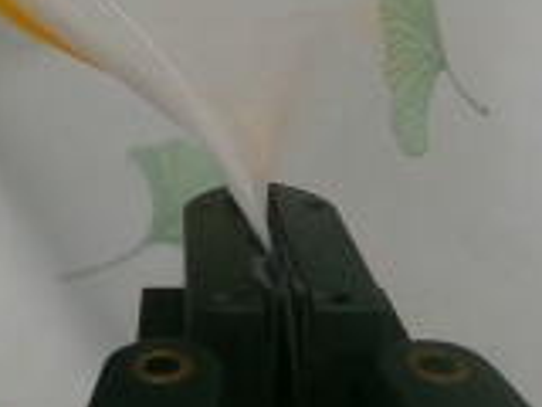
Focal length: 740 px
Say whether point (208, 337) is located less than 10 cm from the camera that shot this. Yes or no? Yes.
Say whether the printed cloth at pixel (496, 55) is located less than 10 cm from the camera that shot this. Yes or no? No.
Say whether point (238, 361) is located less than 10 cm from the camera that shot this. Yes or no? Yes.
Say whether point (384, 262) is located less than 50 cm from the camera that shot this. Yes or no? Yes.
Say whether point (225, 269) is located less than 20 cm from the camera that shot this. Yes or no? Yes.
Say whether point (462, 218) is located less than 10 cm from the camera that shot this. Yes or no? No.
